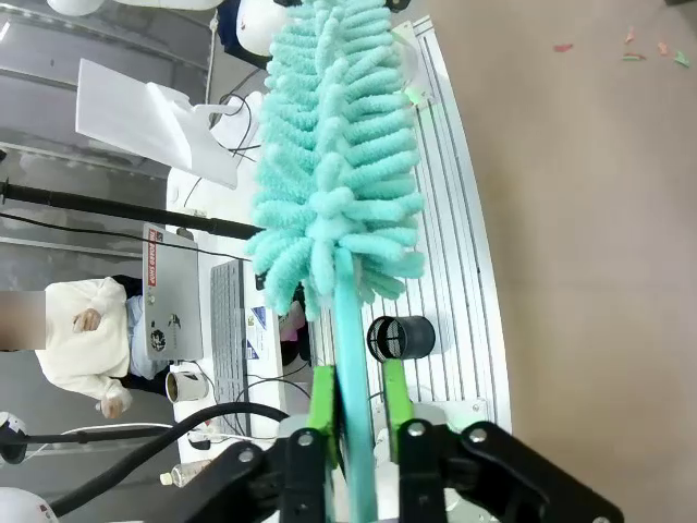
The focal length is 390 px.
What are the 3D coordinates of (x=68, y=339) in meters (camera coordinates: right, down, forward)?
(-1.056, 0.264, 1.196)

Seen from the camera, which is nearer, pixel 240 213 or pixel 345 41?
pixel 345 41

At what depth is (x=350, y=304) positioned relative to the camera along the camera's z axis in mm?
139

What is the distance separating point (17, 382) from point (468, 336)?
213.3cm

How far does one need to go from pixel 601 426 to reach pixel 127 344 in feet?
5.143

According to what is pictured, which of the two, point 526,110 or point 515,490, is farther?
point 526,110

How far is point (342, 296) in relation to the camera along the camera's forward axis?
0.457 feet

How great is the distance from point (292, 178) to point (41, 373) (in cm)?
221.7

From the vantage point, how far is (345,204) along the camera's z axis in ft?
0.440

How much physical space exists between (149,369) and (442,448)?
1.549 metres

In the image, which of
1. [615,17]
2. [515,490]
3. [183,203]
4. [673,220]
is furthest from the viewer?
[183,203]

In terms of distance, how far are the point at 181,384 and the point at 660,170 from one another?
1.082 meters

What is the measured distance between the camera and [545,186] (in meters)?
0.454

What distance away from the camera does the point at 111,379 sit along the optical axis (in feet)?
4.408

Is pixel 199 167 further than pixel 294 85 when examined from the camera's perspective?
Yes

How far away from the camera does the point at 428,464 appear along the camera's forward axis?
87mm

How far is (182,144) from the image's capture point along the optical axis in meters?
0.735

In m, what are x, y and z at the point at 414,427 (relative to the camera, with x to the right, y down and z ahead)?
(0.018, 0.044, 0.101)

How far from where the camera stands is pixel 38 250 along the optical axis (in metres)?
1.788

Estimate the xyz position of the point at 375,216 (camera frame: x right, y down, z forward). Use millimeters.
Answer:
(9, -18, 136)

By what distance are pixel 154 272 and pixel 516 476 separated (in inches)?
37.60

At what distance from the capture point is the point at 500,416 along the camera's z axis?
0.579 meters

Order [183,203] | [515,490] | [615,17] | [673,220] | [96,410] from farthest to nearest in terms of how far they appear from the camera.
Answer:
1. [96,410]
2. [183,203]
3. [615,17]
4. [673,220]
5. [515,490]
